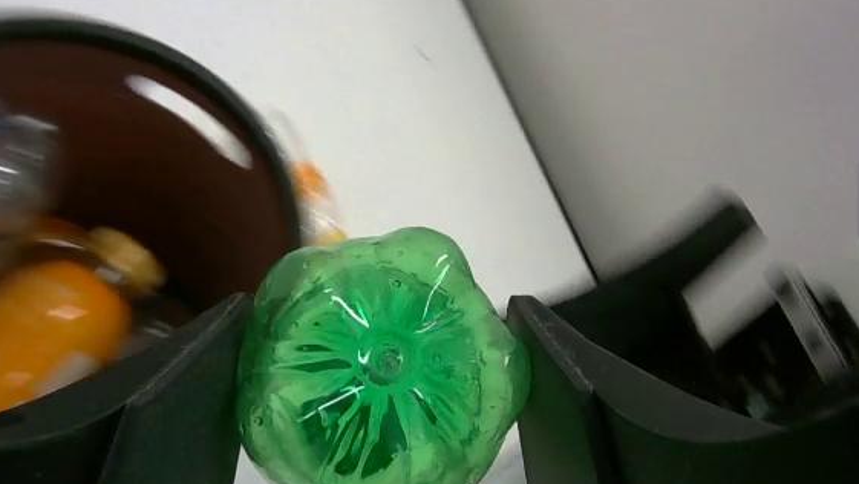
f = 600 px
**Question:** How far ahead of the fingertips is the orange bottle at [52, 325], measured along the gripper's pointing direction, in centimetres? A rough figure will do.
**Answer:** It's 7 cm.

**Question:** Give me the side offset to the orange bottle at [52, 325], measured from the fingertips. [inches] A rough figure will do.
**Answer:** 7 in left or so.

